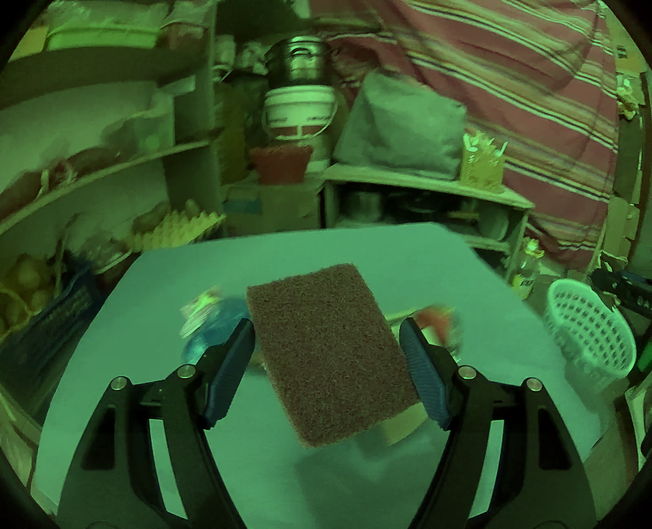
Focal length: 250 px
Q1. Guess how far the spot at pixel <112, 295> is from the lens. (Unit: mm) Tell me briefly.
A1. I'd estimate 345 mm.

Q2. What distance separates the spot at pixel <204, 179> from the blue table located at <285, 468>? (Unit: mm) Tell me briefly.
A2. Somewhere around 850 mm.

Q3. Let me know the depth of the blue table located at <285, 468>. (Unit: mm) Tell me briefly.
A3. Approximately 155 mm.

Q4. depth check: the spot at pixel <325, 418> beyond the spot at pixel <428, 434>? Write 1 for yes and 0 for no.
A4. 0

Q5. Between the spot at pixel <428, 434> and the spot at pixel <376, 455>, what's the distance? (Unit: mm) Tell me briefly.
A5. About 52 mm.

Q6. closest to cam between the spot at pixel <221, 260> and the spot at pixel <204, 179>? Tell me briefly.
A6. The spot at pixel <221, 260> is in front.

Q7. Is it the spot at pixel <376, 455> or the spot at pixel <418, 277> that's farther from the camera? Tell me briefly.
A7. The spot at pixel <418, 277>, it's more distant.

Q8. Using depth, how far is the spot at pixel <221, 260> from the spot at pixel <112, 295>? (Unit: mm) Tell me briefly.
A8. 240 mm

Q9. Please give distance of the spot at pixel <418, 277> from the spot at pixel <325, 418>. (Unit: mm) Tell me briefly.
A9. Approximately 340 mm.

